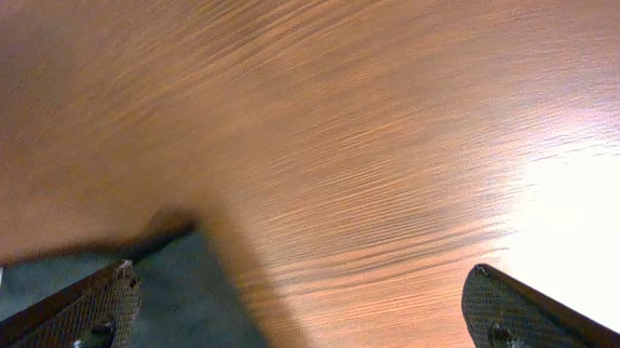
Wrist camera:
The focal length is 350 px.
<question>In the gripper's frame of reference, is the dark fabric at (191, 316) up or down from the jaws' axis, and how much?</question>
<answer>Down 18.5 cm</answer>
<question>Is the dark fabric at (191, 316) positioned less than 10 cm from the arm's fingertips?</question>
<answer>Nope</answer>
